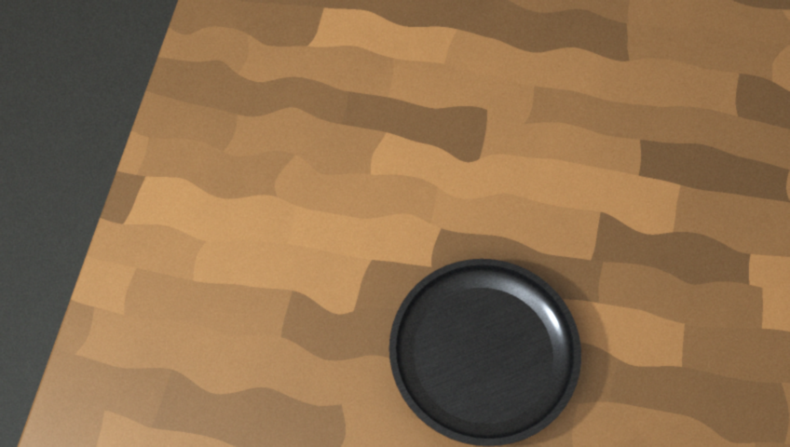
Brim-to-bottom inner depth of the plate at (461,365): 0.014 metres
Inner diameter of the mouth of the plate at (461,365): 0.123 metres
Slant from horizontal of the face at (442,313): 0 degrees
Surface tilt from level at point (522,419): 26 degrees
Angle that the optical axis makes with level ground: 67 degrees
